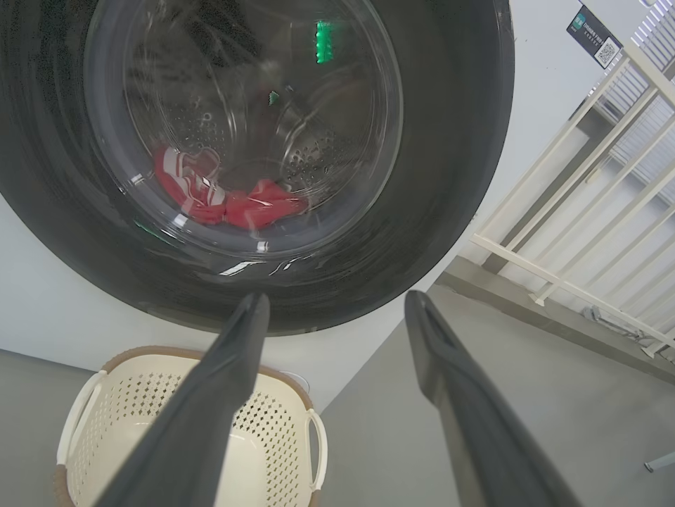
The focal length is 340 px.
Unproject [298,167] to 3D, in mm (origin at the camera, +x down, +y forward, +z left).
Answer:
(-110, 446, 49)

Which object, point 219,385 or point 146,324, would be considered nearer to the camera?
point 219,385

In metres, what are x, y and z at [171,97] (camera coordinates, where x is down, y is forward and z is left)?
(-0.182, 0.403, 0.193)

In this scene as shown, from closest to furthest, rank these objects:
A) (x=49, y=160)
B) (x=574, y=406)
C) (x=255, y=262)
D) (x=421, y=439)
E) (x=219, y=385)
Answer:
(x=219, y=385), (x=49, y=160), (x=255, y=262), (x=421, y=439), (x=574, y=406)

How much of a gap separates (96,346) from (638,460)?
1723 mm

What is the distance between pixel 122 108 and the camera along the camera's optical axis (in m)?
0.383

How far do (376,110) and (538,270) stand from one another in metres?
1.749

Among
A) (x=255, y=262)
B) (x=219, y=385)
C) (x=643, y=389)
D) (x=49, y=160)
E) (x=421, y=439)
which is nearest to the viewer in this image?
(x=219, y=385)

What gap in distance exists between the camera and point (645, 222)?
1634 mm

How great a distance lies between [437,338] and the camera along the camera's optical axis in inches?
3.17

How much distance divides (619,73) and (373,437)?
61.35 inches

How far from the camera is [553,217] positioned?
168.9 cm

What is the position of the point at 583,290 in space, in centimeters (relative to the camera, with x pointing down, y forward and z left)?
(20.3, 183.0, -134.6)

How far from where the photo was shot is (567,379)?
1418 mm

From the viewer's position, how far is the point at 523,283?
1908mm

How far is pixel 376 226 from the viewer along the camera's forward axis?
0.386 m

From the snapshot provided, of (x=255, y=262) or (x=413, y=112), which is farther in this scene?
(x=255, y=262)

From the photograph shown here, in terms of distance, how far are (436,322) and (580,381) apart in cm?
182.1

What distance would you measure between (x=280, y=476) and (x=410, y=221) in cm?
43.0

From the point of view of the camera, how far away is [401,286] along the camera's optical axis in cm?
40.8

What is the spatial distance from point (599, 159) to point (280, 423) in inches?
67.98

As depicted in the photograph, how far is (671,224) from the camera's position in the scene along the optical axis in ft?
5.414

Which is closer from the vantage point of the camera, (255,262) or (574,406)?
(255,262)
